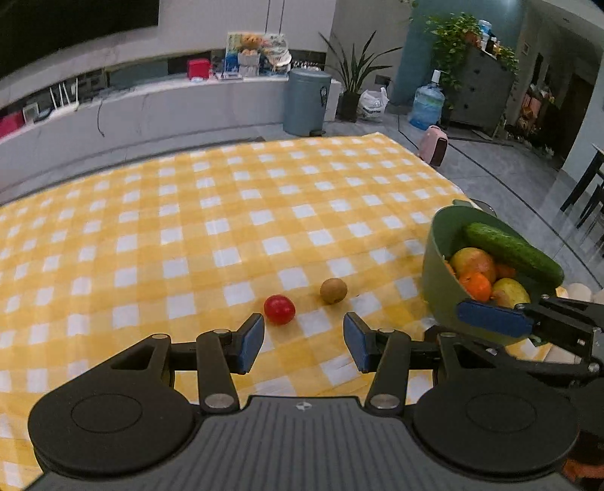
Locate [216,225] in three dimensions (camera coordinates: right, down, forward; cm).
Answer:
(-11.5, -3.6, 36.4)

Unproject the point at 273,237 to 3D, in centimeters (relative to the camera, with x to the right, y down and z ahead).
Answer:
(-3.7, -1.9, 36.1)

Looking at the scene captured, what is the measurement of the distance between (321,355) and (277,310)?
0.197 feet

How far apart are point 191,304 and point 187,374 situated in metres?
0.08

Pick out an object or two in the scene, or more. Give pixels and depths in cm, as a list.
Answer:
- yellow checked tablecloth (227,227): 36.4 cm
- green bowl (438,257): 25.7 cm
- cucumber (512,254): 28.1 cm
- brown kiwi (333,290): 28.8 cm
- small red tomato (279,309): 26.5 cm

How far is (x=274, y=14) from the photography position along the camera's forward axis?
4.461 feet

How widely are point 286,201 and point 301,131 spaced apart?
1.37 metres

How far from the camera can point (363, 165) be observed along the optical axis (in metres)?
0.54

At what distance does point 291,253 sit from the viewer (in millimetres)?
344

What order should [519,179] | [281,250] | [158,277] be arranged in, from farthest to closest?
1. [519,179]
2. [281,250]
3. [158,277]

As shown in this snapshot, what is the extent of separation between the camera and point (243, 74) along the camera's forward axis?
151.9cm

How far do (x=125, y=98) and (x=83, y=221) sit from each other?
4.293 ft

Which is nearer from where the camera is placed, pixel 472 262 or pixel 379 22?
pixel 472 262

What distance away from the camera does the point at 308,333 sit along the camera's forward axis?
0.27 metres

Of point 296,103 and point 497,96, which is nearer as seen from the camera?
point 296,103

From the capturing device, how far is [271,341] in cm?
25.9

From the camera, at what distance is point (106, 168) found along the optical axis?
1.19 meters

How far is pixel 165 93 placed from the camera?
1.26 metres
